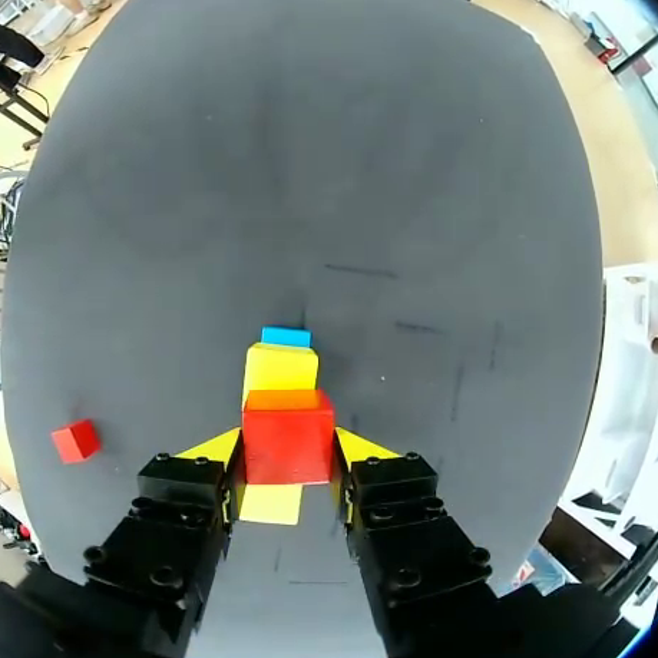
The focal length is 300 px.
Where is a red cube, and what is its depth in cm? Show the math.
Location: (287, 425)
Edges: (242, 437), (333, 437)
Apparent size = 333 - 242 = 91 px
True size ≈ 3.0 cm
Distance = focal length · true size / apparent size = 300 · 3.0 / 91 = 9.9 cm
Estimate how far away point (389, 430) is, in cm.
21.8
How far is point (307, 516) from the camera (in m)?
0.219
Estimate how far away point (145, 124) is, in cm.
21.2
